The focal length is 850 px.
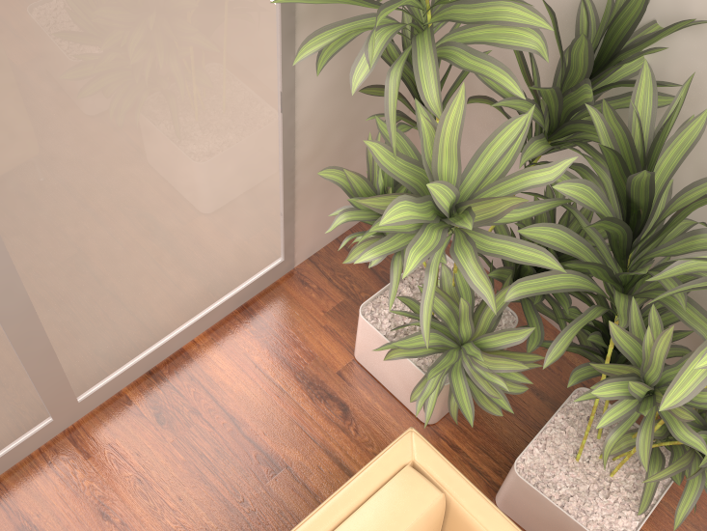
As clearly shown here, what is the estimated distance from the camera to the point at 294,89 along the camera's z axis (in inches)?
105

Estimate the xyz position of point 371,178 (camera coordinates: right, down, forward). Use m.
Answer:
(0.05, -0.23, 2.31)

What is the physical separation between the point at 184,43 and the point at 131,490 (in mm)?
1500

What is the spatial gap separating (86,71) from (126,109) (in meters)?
0.19

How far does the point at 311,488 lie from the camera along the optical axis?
9.50ft

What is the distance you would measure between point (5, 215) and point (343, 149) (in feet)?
4.33

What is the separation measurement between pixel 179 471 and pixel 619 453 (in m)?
1.46

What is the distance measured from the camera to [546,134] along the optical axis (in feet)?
7.87

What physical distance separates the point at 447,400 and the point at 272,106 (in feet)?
3.77

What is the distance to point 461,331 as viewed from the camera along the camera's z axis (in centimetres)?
249

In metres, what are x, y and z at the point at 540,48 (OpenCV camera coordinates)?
(0.44, -0.51, 2.04)

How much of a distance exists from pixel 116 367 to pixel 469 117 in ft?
4.97

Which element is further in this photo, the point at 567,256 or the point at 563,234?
the point at 567,256

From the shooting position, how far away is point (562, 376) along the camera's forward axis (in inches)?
127

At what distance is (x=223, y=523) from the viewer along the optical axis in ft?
9.20

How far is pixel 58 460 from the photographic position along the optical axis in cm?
290

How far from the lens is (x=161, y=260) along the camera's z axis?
274 centimetres

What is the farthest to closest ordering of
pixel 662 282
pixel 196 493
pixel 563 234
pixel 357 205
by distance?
pixel 196 493, pixel 357 205, pixel 563 234, pixel 662 282

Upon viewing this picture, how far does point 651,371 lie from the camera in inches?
69.5

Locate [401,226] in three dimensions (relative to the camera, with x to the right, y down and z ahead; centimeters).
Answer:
(11, -9, 193)

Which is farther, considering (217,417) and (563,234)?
(217,417)

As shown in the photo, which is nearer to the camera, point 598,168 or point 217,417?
point 598,168

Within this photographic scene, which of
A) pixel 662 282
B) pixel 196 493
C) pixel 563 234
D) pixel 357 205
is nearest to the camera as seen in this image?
pixel 662 282
